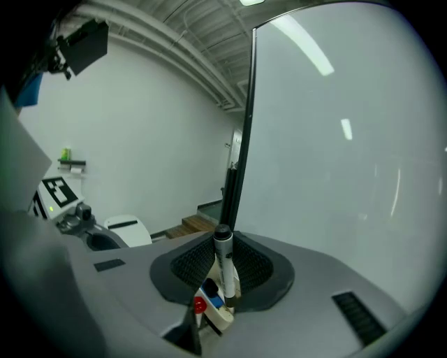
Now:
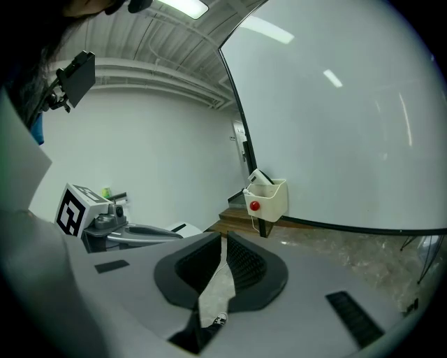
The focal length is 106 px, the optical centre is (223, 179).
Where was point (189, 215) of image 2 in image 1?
[149, 211]
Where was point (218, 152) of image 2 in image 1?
[206, 154]
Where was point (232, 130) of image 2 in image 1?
[231, 137]
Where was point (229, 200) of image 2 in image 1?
[199, 207]
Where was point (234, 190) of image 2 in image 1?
[208, 199]
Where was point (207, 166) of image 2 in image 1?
[189, 164]
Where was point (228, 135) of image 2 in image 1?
[224, 141]
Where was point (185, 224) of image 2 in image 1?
[136, 221]
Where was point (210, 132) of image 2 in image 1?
[207, 130]
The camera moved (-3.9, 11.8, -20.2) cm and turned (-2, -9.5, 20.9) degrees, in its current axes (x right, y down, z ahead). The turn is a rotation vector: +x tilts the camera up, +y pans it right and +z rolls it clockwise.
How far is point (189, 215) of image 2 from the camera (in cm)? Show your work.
In image 1: (149, 211)
Lens distortion: too large to triangulate
Estimated depth: about 157.1 cm
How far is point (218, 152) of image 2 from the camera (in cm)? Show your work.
In image 1: (206, 154)
Lens distortion: small
Corrected for the turn = (206, 154) rotated by (2, 9.5, -20.9) degrees = (215, 155)
Parallax in x = 215 - 218 = -3 px, too small to triangulate
Estimated depth: about 222.6 cm
